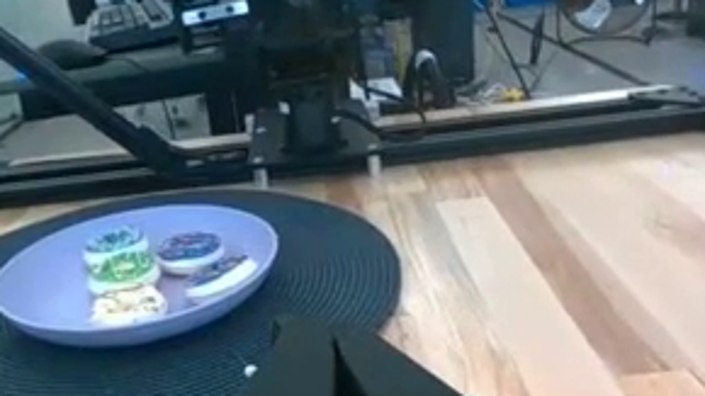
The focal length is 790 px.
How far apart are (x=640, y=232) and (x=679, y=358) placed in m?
0.164

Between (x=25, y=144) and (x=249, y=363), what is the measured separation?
1.725 feet

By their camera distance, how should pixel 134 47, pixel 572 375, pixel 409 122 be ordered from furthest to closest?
pixel 134 47
pixel 409 122
pixel 572 375

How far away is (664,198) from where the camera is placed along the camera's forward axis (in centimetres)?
63.4

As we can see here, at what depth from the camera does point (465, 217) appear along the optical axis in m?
0.629

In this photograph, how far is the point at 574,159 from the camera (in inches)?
29.03

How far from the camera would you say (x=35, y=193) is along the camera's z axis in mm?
751

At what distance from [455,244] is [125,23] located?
864 mm

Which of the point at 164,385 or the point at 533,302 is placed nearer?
the point at 164,385

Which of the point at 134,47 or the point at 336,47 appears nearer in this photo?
the point at 336,47

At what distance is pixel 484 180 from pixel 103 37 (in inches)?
29.81

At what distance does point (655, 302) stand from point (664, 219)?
0.126m

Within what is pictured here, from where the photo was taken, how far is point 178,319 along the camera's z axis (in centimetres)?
46.1

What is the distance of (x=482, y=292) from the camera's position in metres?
0.511

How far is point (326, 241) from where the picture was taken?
59.8 cm

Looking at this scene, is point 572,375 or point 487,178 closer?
point 572,375

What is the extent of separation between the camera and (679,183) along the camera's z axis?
0.659m

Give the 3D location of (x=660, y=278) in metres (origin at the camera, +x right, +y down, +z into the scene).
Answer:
(0.188, 0.050, 0.513)

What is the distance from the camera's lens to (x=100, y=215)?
2.282 ft

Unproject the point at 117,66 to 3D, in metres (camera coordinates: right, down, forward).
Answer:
(-0.360, -0.201, 1.177)

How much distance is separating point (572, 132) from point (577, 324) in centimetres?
34.4

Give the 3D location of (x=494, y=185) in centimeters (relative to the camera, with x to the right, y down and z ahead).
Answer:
(11.7, -1.0, 68.6)

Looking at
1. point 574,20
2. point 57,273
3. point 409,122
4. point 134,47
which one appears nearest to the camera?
point 57,273
